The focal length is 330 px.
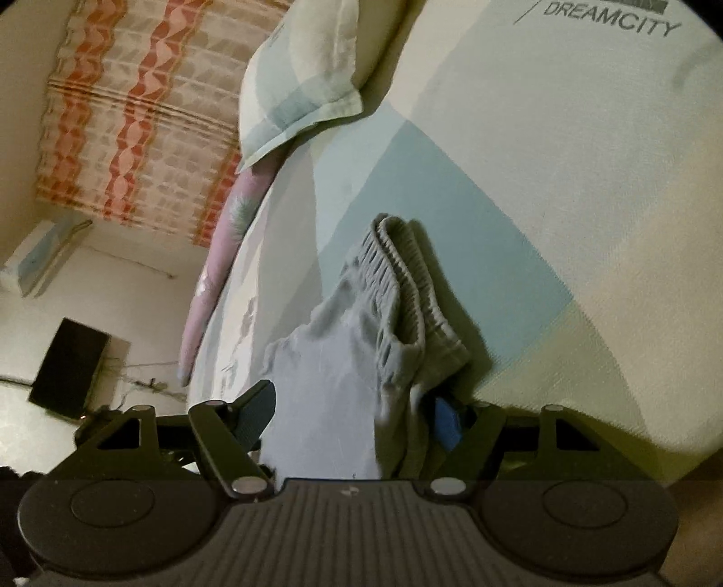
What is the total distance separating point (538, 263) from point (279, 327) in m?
0.35

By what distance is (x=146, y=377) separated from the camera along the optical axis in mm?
2071

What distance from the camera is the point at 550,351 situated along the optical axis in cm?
11.0

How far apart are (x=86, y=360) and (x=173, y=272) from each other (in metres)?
1.20

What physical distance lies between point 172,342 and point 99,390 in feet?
2.38

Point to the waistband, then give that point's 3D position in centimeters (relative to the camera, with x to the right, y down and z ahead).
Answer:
(402, 289), at (2.8, -1.0, 18.0)

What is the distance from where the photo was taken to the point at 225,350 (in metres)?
0.80

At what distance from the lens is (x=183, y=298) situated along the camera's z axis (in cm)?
264.1

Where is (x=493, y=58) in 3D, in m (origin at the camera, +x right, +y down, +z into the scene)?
(0.099, -0.174, 0.169)

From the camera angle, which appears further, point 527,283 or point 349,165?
point 349,165

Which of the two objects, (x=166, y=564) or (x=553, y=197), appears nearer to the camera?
(x=166, y=564)

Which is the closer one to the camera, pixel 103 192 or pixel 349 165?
pixel 349 165

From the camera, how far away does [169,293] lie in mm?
2581

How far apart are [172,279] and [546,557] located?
3123 mm

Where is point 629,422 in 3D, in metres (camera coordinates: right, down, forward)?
(0.090, 0.037, 0.076)

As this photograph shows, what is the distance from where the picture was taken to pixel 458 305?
16.2cm

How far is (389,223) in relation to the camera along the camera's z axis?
0.21 meters

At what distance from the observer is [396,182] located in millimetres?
251
